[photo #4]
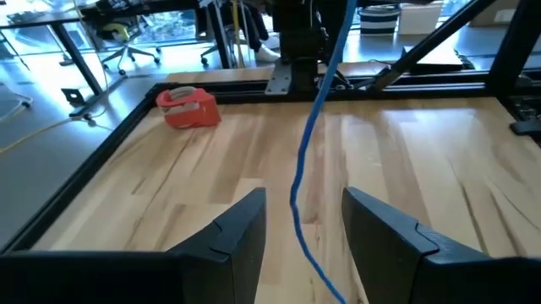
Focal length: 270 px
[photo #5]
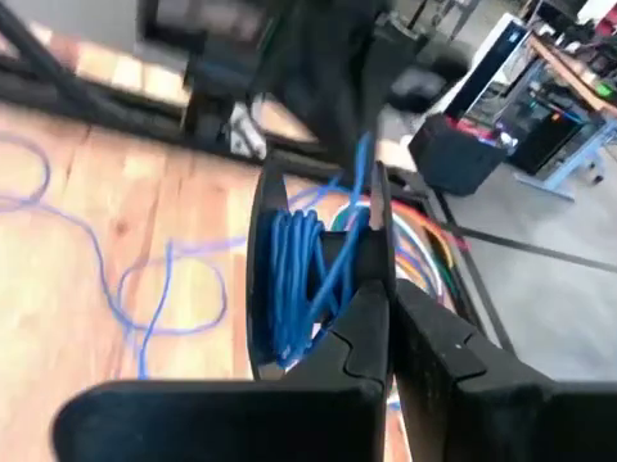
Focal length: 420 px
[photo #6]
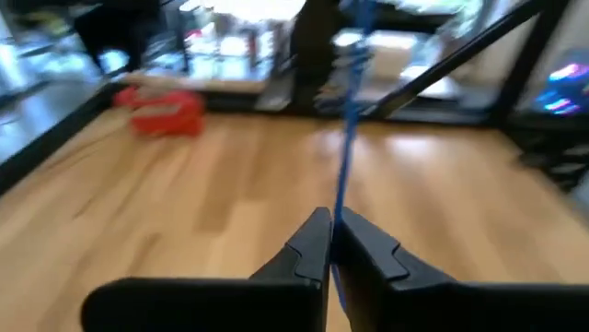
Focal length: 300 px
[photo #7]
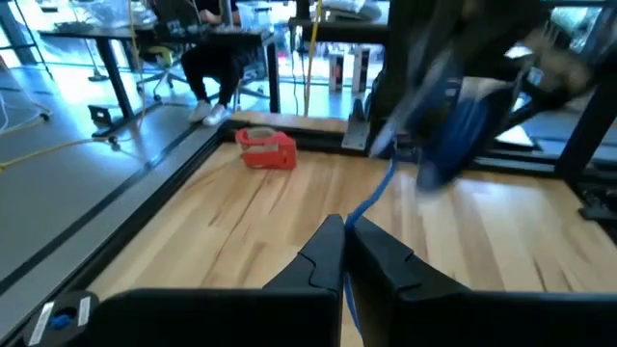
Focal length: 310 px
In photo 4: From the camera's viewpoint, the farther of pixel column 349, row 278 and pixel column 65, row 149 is pixel column 65, row 149.
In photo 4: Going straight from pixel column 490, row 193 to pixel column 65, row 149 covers 255.8 cm.
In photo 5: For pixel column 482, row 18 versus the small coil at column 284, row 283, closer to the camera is the small coil at column 284, row 283.
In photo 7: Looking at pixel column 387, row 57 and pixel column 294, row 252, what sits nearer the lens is pixel column 294, row 252.
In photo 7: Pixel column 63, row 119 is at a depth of 302.6 cm.
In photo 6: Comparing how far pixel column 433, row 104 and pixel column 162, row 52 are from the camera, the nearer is pixel column 433, row 104.
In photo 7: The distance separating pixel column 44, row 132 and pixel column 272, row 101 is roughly 212.4 cm.
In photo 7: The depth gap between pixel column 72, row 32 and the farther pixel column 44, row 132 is 62.9 cm.
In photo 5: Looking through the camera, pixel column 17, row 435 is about 31.1 cm away.
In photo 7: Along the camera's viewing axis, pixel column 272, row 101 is 262.4 cm out.
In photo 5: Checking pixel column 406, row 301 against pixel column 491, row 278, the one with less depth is pixel column 406, row 301.
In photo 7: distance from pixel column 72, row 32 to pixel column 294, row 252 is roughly 264.1 cm
